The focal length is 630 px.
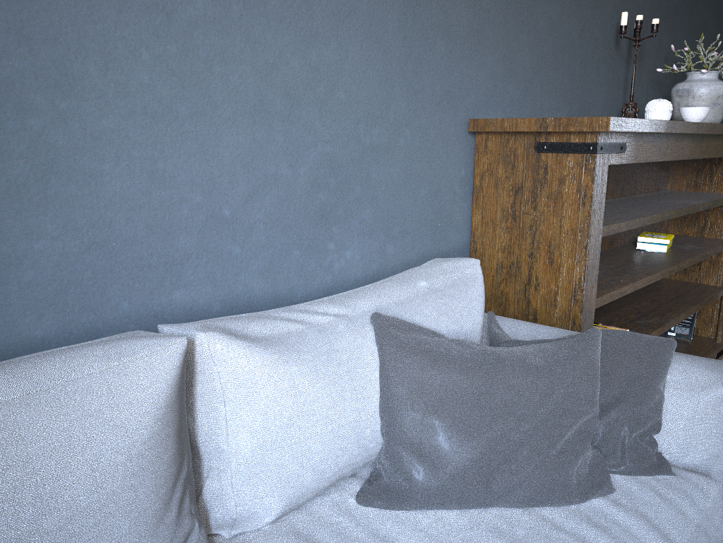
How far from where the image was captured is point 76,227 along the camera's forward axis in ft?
3.80

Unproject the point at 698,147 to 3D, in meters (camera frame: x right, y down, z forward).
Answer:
(1.29, -0.51, 2.40)

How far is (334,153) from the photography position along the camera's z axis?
1603 mm

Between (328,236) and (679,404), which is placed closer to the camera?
(679,404)

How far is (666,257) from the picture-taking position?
271 cm

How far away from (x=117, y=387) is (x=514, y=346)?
2.85ft

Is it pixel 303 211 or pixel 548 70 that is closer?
pixel 303 211

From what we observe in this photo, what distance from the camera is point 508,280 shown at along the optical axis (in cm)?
201

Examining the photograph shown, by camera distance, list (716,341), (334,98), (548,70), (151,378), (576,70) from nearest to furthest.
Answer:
(151,378) → (334,98) → (548,70) → (576,70) → (716,341)

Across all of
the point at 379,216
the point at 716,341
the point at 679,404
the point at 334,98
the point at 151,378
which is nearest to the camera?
the point at 151,378

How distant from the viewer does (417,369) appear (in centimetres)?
120

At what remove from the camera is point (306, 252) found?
62.4 inches

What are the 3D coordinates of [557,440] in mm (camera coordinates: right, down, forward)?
(368, 298, 1177)

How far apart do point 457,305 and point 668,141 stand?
3.84ft

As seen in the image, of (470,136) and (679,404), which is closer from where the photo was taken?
(679,404)

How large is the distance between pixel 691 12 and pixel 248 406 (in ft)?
11.1

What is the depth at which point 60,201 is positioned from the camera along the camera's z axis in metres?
1.13

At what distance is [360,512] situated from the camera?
1187 millimetres

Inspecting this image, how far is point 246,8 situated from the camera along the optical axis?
1347mm

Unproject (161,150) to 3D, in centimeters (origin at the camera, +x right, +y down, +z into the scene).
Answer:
(-40, -26, 126)

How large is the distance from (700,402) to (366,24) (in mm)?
1209

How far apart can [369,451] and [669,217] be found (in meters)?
1.73

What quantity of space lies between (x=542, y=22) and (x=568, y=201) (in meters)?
0.80
